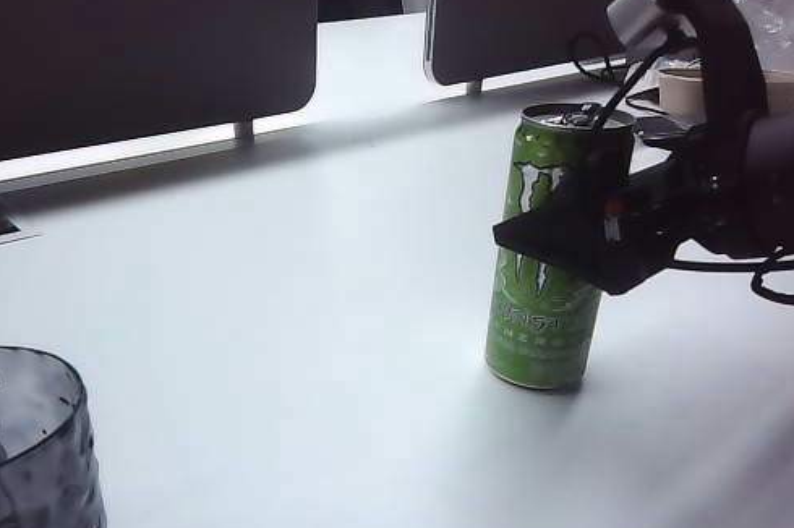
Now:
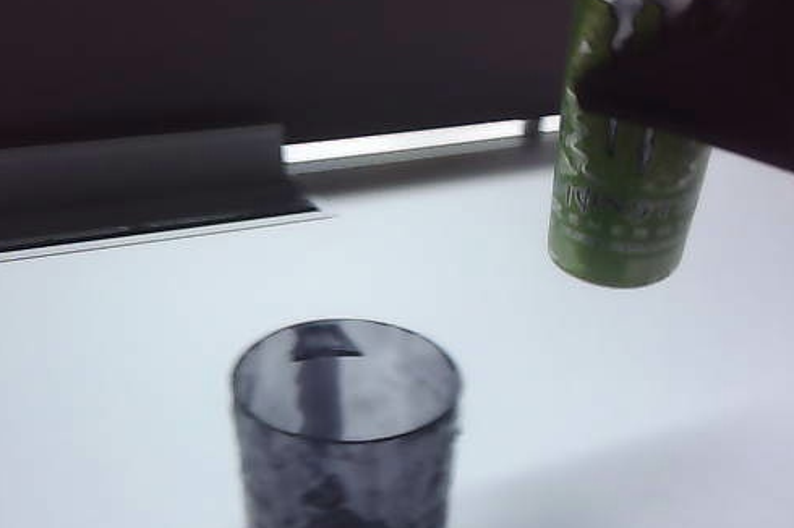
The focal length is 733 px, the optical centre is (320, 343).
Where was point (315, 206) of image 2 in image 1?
[16, 226]
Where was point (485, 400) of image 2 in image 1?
[183, 403]
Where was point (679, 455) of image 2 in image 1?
[357, 424]
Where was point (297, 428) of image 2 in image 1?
out of view
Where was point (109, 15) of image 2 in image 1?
out of view
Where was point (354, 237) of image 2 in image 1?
[58, 254]
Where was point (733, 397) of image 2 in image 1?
[406, 363]
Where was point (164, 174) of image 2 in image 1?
out of view
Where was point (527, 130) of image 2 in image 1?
[239, 132]
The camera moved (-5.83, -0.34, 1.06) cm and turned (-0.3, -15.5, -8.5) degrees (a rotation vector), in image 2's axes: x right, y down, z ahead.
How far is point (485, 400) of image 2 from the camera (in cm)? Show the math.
In image 1: (183, 403)
Lens distortion: small
With the camera's turn undone = (183, 403) rotated by (0.3, 15.5, 8.5) degrees = (375, 392)
Disparity in x = 375 − 485 = -110 px
Pixels from centre = 375 − 320 = 55 px
Depth = (focal length × move right − pixels from centre × move ahead) ÷ disparity = (733 × (-5.83) − 55 × 1.06) ÷ (-110) = (-4273.39 − 58.3) ÷ (-110) = -4331.69 ÷ (-110) = 39.4 cm
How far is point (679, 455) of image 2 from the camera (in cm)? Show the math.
In image 1: (357, 424)
Lens distortion: small
With the camera's turn undone = (357, 424) rotated by (0.3, 15.5, 8.5) degrees = (550, 444)
Disparity in x = 550 − 679 = -129 px
Pixels from centre = 550 − 320 = 230 px
Depth = (focal length × move right − pixels from centre × move ahead) ÷ disparity = (733 × (-5.83) − 230 × 1.06) ÷ (-129) = (-4273.39 − 243.8) ÷ (-129) = -4517.19 ÷ (-129) = 35.0 cm
